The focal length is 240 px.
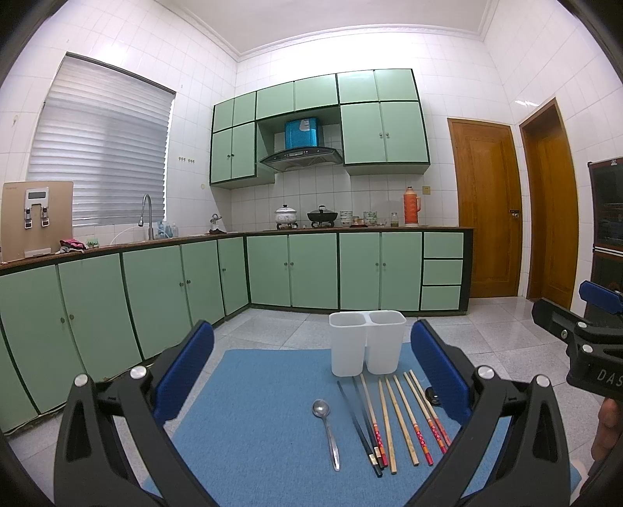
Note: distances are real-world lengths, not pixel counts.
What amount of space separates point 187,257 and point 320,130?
1.934 meters

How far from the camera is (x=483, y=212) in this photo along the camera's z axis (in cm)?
211.8

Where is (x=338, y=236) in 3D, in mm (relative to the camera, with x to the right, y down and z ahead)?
(223, -167, 2069)

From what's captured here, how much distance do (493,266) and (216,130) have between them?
3592 millimetres

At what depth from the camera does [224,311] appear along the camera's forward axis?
1979mm

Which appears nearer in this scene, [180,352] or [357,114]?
[180,352]

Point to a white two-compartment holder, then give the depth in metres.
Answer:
[366,341], 0.444 metres

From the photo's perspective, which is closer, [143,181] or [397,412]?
[397,412]

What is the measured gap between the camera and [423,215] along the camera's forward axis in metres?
2.334

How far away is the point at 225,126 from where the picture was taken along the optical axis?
7.770ft

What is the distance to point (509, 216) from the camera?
2.018m

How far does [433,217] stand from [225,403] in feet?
8.251

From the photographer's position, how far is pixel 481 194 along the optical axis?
2.097 m

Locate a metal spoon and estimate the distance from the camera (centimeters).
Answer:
(327, 431), 29.7 centimeters

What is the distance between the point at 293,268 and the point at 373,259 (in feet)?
2.435

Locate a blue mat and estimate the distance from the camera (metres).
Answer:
[253,421], 0.321 metres

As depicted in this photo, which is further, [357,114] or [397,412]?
[357,114]

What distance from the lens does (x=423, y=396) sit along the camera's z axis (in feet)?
1.149

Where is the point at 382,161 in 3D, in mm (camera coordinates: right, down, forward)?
(622, -841, 1958)

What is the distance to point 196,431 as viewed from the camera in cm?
27.4
